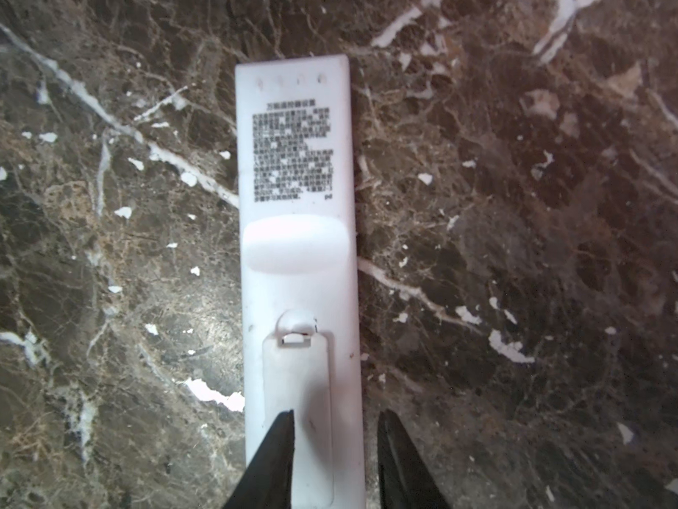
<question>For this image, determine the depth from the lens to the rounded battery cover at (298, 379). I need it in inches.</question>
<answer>The depth is 4.2 inches.</answer>
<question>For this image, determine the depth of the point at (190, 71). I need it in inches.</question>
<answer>The depth is 5.5 inches.</answer>
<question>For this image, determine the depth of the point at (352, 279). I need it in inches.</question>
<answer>The depth is 4.5 inches.</answer>
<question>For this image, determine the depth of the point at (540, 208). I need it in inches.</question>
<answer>The depth is 5.1 inches.</answer>
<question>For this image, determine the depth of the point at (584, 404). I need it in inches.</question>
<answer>The depth is 4.8 inches.</answer>
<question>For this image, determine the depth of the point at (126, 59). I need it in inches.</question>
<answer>The depth is 5.6 inches.</answer>
